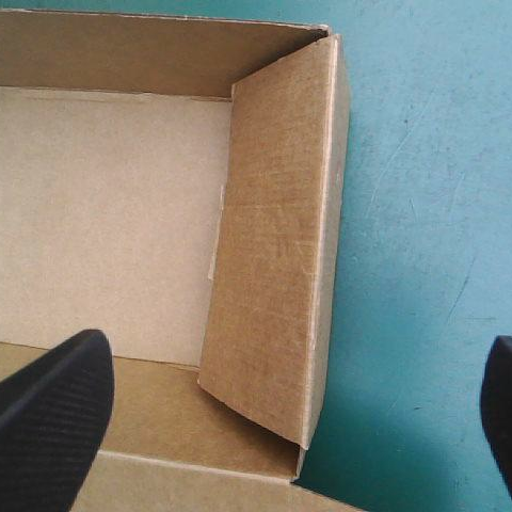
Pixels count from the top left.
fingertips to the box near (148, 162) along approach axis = 9.7 in.
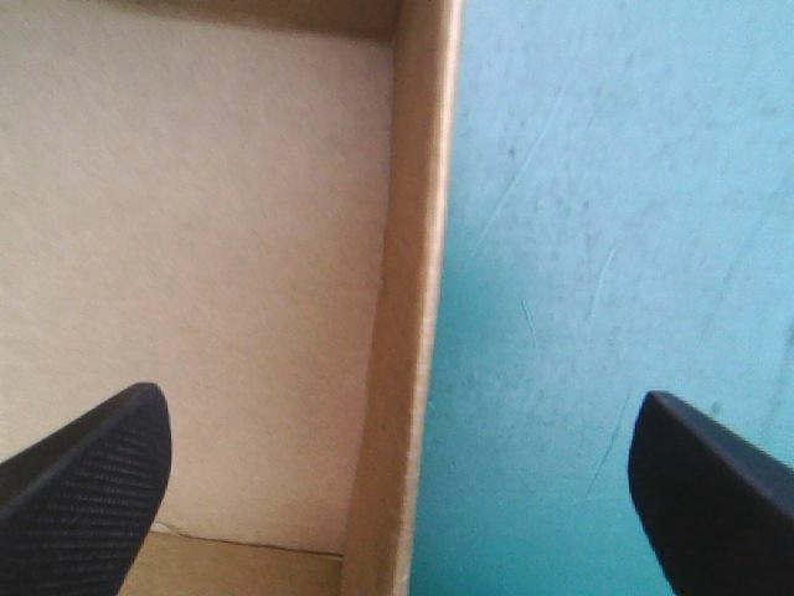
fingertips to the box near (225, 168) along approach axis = 4.2 in.
